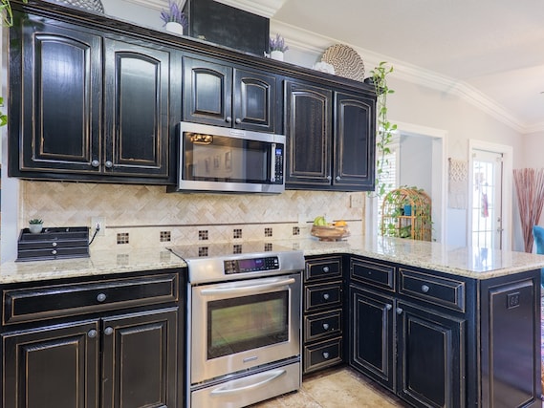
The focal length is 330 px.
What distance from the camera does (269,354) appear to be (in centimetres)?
208

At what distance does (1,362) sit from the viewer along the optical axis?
1421mm

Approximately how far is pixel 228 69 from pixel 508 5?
7.27 feet

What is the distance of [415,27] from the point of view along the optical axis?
287 cm

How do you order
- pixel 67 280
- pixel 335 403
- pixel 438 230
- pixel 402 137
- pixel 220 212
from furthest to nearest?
pixel 402 137 → pixel 438 230 → pixel 220 212 → pixel 335 403 → pixel 67 280

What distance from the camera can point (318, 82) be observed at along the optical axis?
8.75ft

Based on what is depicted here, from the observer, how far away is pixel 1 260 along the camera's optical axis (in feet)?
6.19

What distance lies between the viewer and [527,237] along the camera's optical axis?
513 cm

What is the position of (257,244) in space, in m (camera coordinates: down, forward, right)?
(0.31, 2.55, -0.11)

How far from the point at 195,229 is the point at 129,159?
785 millimetres

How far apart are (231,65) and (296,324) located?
1827 mm

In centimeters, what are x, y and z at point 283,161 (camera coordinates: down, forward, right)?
(-32, 240, 8)

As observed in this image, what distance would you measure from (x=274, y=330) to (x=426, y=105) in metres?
3.16

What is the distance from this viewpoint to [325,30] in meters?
2.93

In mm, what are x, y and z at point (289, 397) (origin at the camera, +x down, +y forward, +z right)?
(1273, 2156, 113)

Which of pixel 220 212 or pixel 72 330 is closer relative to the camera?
pixel 72 330

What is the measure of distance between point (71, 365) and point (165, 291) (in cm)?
53

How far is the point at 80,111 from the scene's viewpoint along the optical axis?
181 cm

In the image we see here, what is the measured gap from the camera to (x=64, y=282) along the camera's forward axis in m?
1.53

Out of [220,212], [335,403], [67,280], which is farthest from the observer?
[220,212]

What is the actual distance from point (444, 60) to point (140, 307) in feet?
12.1

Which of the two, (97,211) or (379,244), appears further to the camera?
(379,244)

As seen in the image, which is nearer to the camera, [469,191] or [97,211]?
[97,211]
